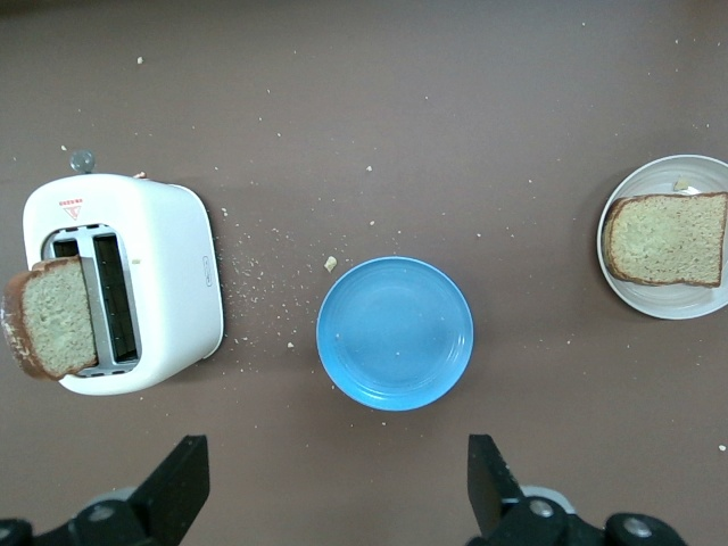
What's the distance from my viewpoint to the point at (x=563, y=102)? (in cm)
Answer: It's about 54.0 cm away.
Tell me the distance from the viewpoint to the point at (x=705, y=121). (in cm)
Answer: Maybe 53.3 cm.
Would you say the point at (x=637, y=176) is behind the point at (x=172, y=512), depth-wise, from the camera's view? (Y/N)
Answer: Y
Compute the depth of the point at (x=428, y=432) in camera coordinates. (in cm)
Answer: About 58.8 cm from the camera.
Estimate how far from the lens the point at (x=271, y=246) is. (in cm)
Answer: Roughly 57.8 cm from the viewpoint.
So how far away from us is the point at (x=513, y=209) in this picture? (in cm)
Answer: About 55.5 cm.
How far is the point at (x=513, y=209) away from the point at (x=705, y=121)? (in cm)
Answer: They're about 25.2 cm apart.
